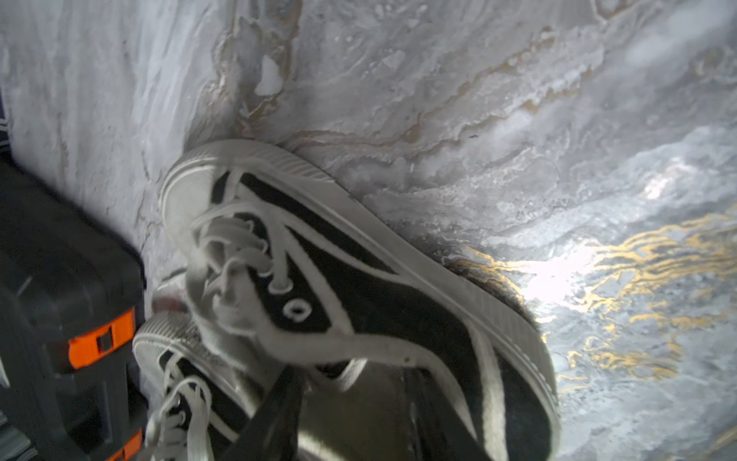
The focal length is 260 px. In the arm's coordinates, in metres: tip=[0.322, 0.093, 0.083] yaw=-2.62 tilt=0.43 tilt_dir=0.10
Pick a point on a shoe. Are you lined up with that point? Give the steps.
Shoe: at (205, 397)
Spot straight below the gripper: (404, 279)
Offset right in the image ≈ -0.133 m
Offset up in the image ≈ -0.097 m
Image right, in the arm's axes = (cos(yaw), sin(yaw)) = (cos(-2.62), sin(-2.62)) = (-0.867, -0.498)
Image up, in the arm's axes = (-sin(yaw), cos(yaw)) = (0.498, -0.867)
Move = offset right × image right + offset up × image up = -0.133 × (-0.867, -0.498) + (-0.097) × (0.498, -0.867) = (0.067, 0.150) m
Goal = tip + move = (0.322, 0.093) + (0.067, 0.150) = (0.389, 0.243) m
Length of the move = √(0.067² + 0.150²) = 0.164 m
Lined up (within 0.02 m)? 0.164 ≥ 0.02, so no
